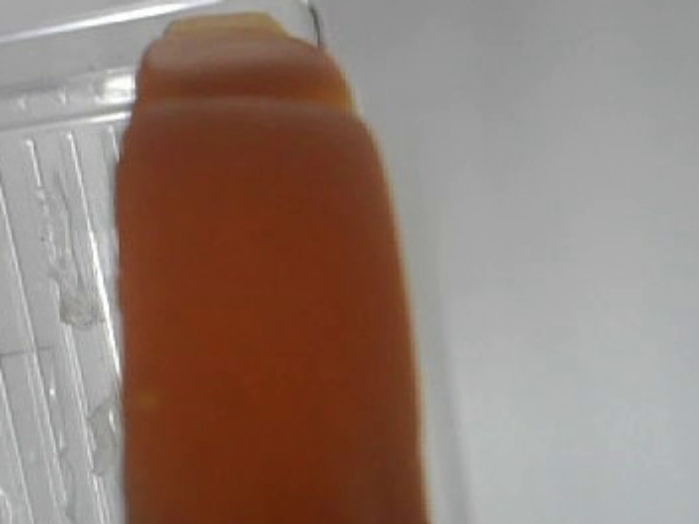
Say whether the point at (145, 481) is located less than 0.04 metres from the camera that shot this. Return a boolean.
false

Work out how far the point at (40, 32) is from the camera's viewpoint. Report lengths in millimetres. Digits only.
250

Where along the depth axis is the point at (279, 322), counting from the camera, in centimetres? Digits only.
6.9

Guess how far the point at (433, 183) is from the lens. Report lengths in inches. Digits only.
10.0

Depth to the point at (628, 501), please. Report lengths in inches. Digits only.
10.4

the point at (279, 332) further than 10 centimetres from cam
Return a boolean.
false

